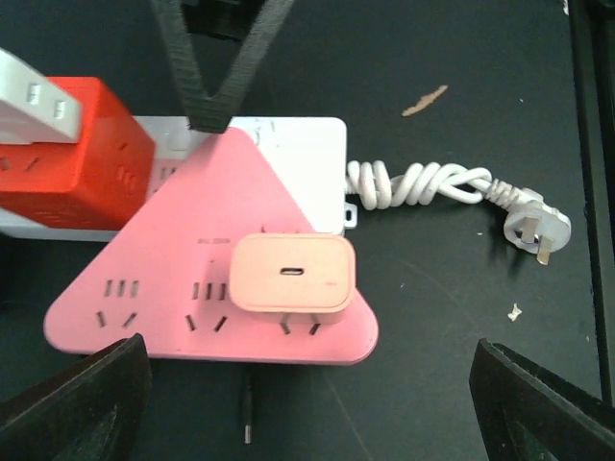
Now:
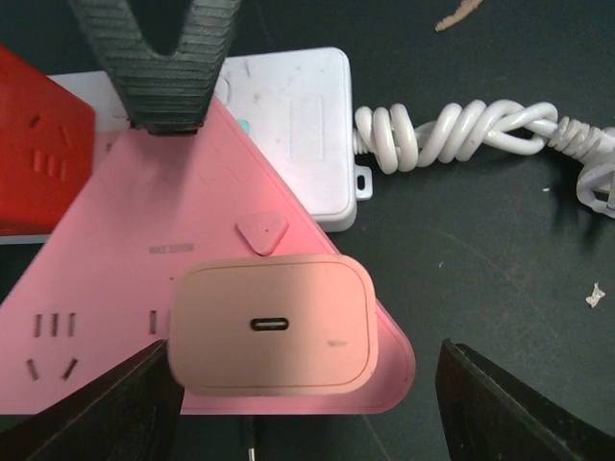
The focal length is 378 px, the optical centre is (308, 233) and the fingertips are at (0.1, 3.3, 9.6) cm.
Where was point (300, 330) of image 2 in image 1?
[310, 275]
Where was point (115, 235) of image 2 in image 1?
[173, 229]
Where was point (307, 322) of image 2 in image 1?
[314, 271]
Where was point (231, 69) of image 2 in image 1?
[260, 124]
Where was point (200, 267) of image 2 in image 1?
[250, 236]
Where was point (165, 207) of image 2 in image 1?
[212, 213]
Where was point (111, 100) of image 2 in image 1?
[170, 136]
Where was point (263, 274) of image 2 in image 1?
[290, 242]
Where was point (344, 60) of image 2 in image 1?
[343, 127]
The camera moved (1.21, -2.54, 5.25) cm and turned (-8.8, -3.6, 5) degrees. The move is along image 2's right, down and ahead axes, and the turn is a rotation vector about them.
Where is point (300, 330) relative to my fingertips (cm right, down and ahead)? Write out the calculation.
In image 1: (310, 275)
Lens distortion: small
With the camera's turn undone = (310, 275) rotated by (8.8, 3.6, -5) degrees = (335, 215)
Shift in y = 215 - 330 = -115 px
Pixels from centre = 215 - 233 = -18 px
Depth = (focal length * move down - pixels from centre * move ahead) / shift = (378 * (-2.54) - (-18) * 5.25) / (-115) = (-960.12 - (-94.5)) / (-115) = -865.62 / (-115) = 7.5 cm
Right of the camera = (x - centre x) * depth / focal length = (300 - 308) * 7.5 / 378 = -0.2 cm
Down from the camera = (y - centre y) * depth / focal length = (330 - 233) * 7.5 / 378 = 1.9 cm
From the fingertips = (right, down, depth) - fingertips = (-0.2, 1.9, 7.5) - (0.1, 3.3, 9.6) = (-0.3, -1.4, -2.1) cm
Would the fingertips close on that exact spot? no
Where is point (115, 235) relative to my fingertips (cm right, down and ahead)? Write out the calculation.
In image 1: (173, 229)
Lens distortion: small
With the camera's turn undone = (173, 229) rotated by (8.8, 3.6, -5) degrees = (196, 182)
Shift in x = 196 - 115 = 81 px
Pixels from centre = 196 - 308 = -112 px
Depth = (focal length * move right - pixels from centre * move ahead) / shift = (378 * 1.21 - (-112) * 5.25) / 81 = (457.38 - (-588)) / 81 = 1045.38 / 81 = 12.9 cm
Right of the camera = (x - centre x) * depth / focal length = (115 - 308) * 12.9 / 378 = -6.6 cm
Down from the camera = (y - centre y) * depth / focal length = (235 - 233) * 12.9 / 378 = 0.1 cm
From the fingertips = (right, down, depth) - fingertips = (-6.6, 0.1, 12.9) - (0.1, 3.3, 9.6) = (-6.7, -3.2, 3.3) cm
Would the fingertips close on that exact spot? no
